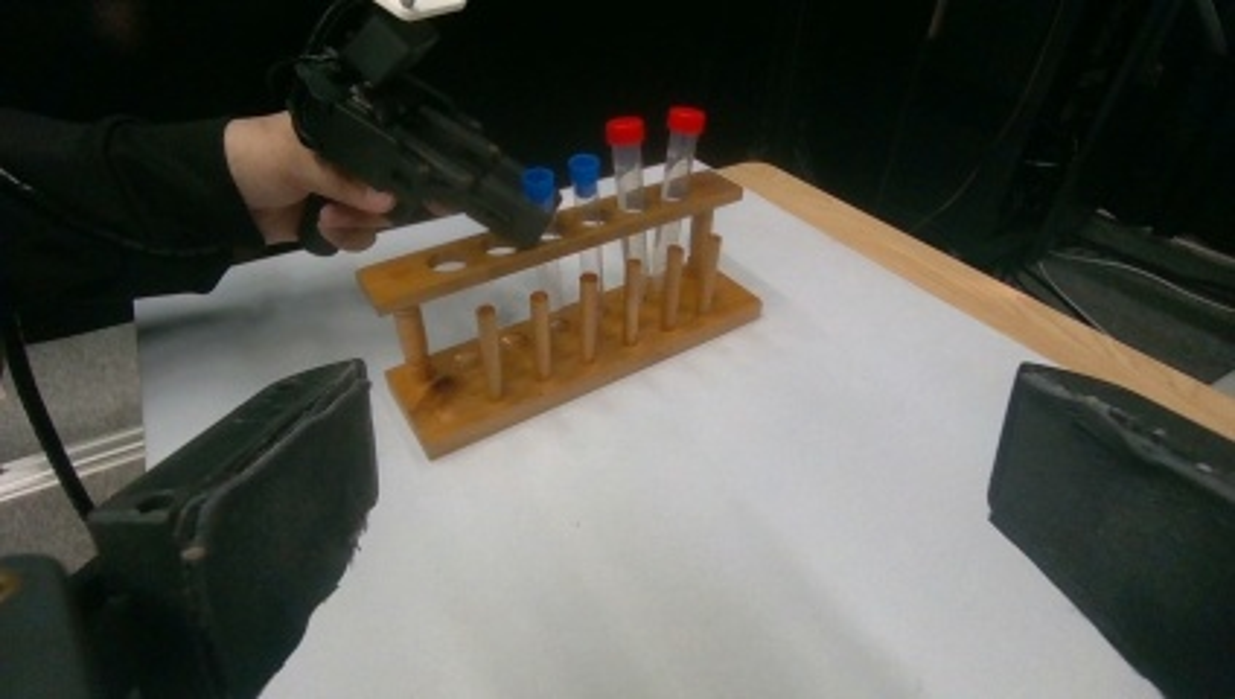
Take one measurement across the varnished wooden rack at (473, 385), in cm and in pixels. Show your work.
True span ≈ 19.7 cm
Edge pixels: (405, 360), (718, 266)
Apparent span = √((718 - 405)² + (360 - 266)²) = 327 px
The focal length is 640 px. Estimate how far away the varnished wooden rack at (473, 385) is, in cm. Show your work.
Distance = focal length · true span / apparent span = 640 · 19.7 / 327 = 38.6 cm
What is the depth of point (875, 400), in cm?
37.7
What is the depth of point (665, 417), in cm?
36.3
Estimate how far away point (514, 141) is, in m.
1.266
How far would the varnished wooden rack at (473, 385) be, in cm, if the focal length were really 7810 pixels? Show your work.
Distance = focal length · true span / apparent span = 7810 · 19.7 / 327 = 470.5 cm
